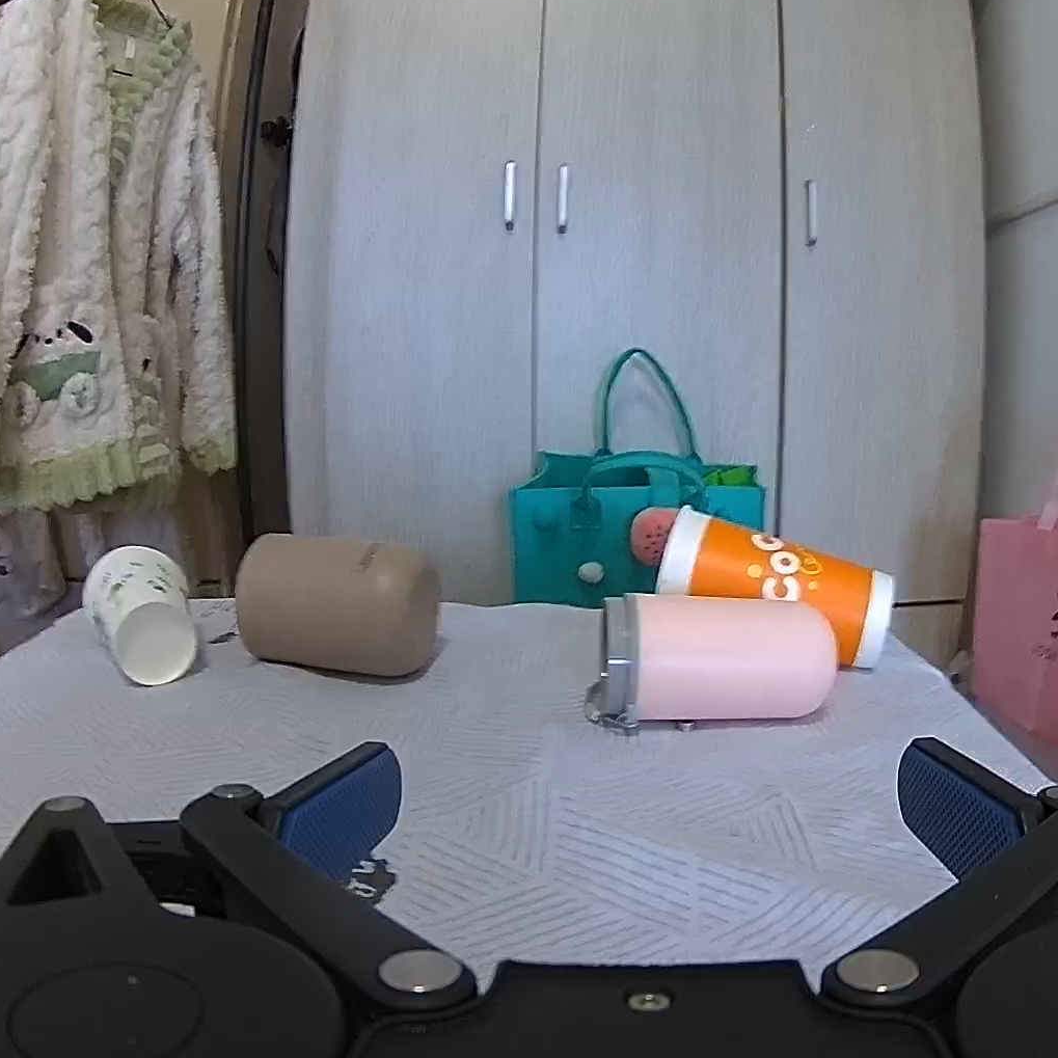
### A guess about which side of the white paper cup at (131,591) the pink tumbler at (679,657) is on turned out incorrect. Which side was guessed, right or left?
left

### Suppose a bug flipped the camera feed horizontally. Would the white paper cup at (131,591) then show up to the right or left of the grey wardrobe at (598,113)?
right

### If y increases upward from the bottom of the image, is the y of the orange cup at (720,559) minus the y of the grey wardrobe at (598,113) negative or positive?
negative

### If a lamp at the camera lit two equally pale objects, which would get more light, the grey wardrobe at (598,113) or the white paper cup at (131,591)?
the white paper cup

### To tow the orange cup at (720,559) closer to the centre of the photo, which side of it should the rope be tied to, left or right?
left

### Does the orange cup at (720,559) fall short of being as far from the camera as the grey wardrobe at (598,113)?
yes

